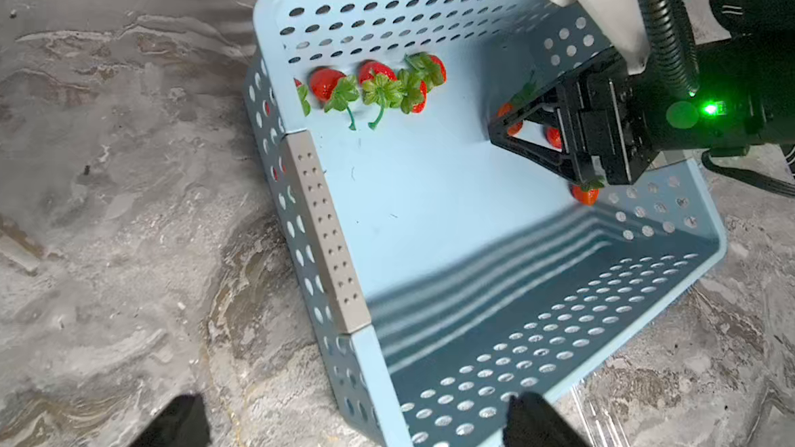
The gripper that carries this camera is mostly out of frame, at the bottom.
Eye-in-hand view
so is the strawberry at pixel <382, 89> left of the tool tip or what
no
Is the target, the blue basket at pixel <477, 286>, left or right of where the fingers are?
right
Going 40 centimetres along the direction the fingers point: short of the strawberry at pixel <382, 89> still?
no
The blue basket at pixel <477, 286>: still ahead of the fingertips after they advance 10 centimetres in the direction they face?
yes
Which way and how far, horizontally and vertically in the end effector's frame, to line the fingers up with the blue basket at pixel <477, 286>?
right by 8.0 centimetres, then down by 12.5 centimetres
